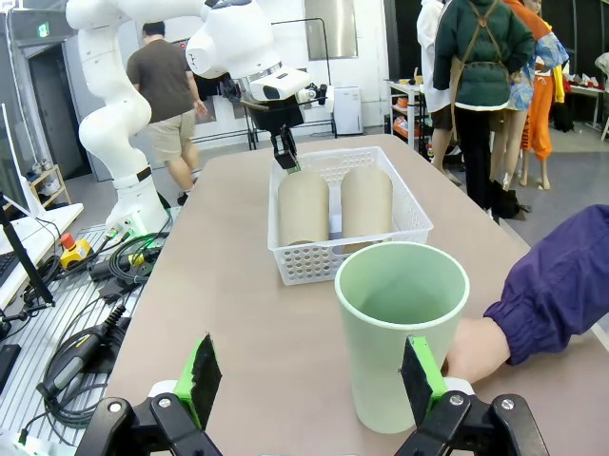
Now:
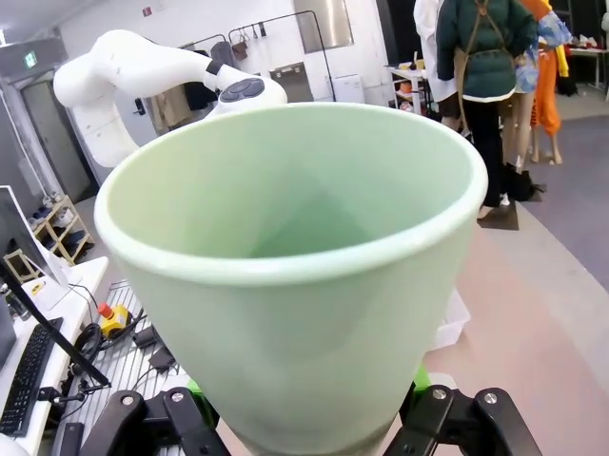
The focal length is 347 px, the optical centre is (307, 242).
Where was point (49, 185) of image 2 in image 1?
[41, 153]
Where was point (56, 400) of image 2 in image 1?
[0, 320]
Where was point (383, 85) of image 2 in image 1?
[382, 100]
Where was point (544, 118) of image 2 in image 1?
[536, 142]
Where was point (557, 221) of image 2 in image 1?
[539, 240]
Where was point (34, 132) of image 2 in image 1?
[35, 102]
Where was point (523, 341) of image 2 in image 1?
[496, 274]
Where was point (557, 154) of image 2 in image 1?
[546, 180]
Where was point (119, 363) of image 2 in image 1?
[71, 293]
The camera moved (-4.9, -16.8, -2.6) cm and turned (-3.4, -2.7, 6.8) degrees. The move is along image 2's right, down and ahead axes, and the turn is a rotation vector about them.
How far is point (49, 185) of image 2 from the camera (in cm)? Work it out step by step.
In image 1: (41, 153)
Lens distortion: too large to triangulate
Estimated depth ≈ 272.7 cm
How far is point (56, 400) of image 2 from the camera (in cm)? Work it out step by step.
In image 1: (0, 320)
Lens distortion: too large to triangulate
Estimated depth ≈ 64.6 cm
